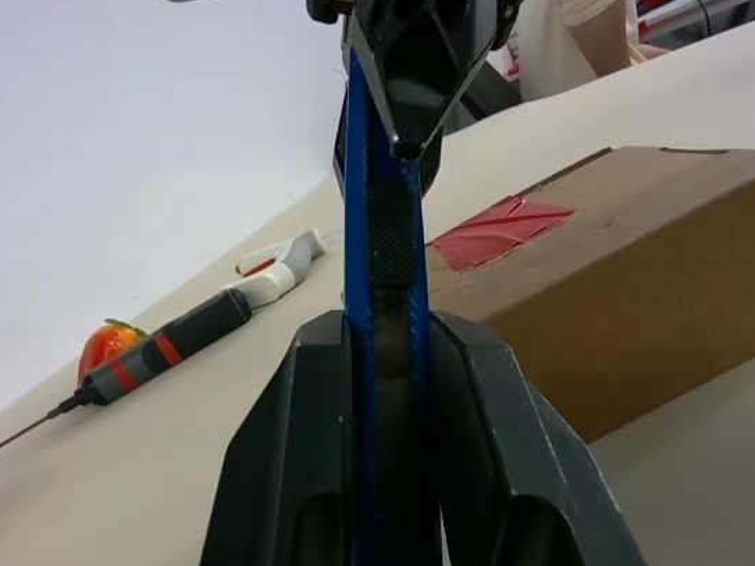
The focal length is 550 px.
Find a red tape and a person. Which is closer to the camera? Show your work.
Red tape: pixel (498, 228), depth ≈ 22.2 cm
Person: pixel (587, 15), depth ≈ 92.5 cm
Compare the depths: 22.2 < 92.5
Closer to the camera: red tape
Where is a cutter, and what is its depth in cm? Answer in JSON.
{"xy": [385, 212], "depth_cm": 9.7}
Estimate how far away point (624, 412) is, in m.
0.168
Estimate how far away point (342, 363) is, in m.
0.074
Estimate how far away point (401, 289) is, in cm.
9.0
